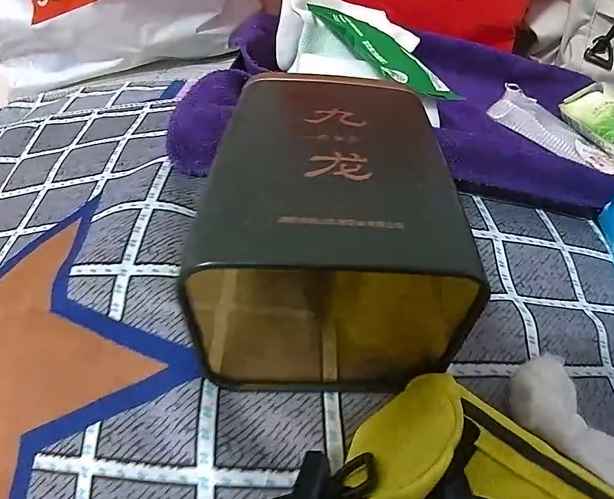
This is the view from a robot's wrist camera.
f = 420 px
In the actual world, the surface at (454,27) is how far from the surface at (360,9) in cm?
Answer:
Approximately 10.7 centimeters.
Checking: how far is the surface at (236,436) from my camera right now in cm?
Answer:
Approximately 12.4 centimeters.
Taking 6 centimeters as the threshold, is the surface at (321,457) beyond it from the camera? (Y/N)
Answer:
Y.
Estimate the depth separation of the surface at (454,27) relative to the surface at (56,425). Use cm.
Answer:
Approximately 22.7 centimeters.
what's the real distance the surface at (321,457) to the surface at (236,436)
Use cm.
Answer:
Approximately 3.3 centimeters.
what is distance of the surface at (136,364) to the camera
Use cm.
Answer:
Approximately 14.0 centimeters.
